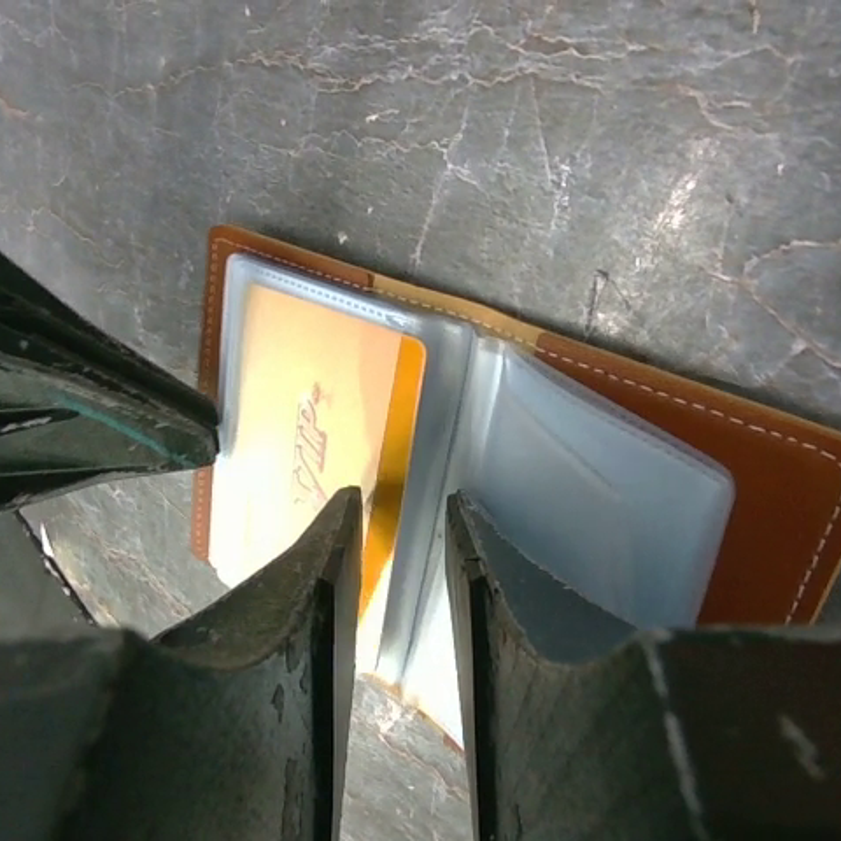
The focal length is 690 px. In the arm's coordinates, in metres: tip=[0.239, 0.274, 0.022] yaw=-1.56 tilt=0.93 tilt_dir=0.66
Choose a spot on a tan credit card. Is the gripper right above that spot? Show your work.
Tan credit card: at (332, 381)
Going straight down, the gripper lands at: (404, 503)
Error right in the picture: about -0.019 m
Error up in the picture: about 0.026 m
Picture right, in the arm's axes = (cos(yaw), sin(yaw)) = (cos(-1.56), sin(-1.56)) = (0.011, -1.000)
Picture up, in the arm's axes = (-sin(yaw), cos(yaw)) = (1.000, 0.011)
Move = error right * picture right + error up * picture up = -0.019 * (0.011, -1.000) + 0.026 * (1.000, 0.011) = (0.026, 0.019) m
Goal = tip + move = (0.239, 0.274) + (0.026, 0.019) = (0.265, 0.293) m
Distance to move = sqrt(0.026^2 + 0.019^2) = 0.032 m
Lined up (within 0.02 m)? 0.032 >= 0.02, so no
